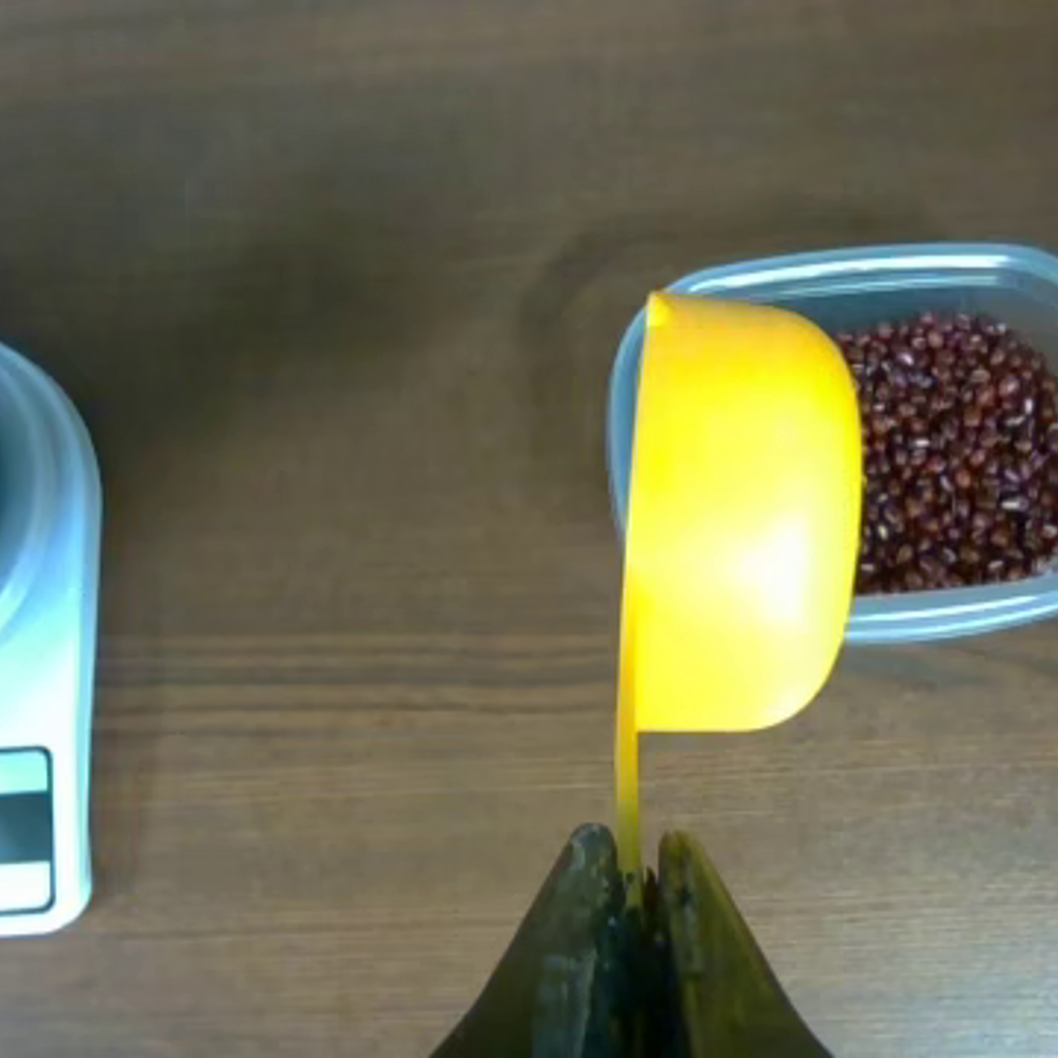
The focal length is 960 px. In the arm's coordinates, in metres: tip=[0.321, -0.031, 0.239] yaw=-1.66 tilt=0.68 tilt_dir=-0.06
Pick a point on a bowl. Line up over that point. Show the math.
Bowl: at (847, 289)
Going straight down, the gripper lands at: (663, 802)
Gap right in the image ~ 0.060 m
Gap up in the image ~ 0.161 m
Image right, in the arm's axes = (cos(yaw), sin(yaw)) = (cos(-1.66), sin(-1.66)) = (-0.089, -0.996)
Image up, in the arm's axes = (-sin(yaw), cos(yaw)) = (0.996, -0.089)
Move = gap right * image right + gap up * image up = 0.060 * (-0.089, -0.996) + 0.161 * (0.996, -0.089) = (0.155, -0.074) m
Target = tip + move = (0.321, -0.031) + (0.155, -0.074) = (0.476, -0.105) m
Distance to move = sqrt(0.155**2 + (-0.074)**2) = 0.172 m
Lined up before the move (within 0.02 m)? 0.172 >= 0.02, so no
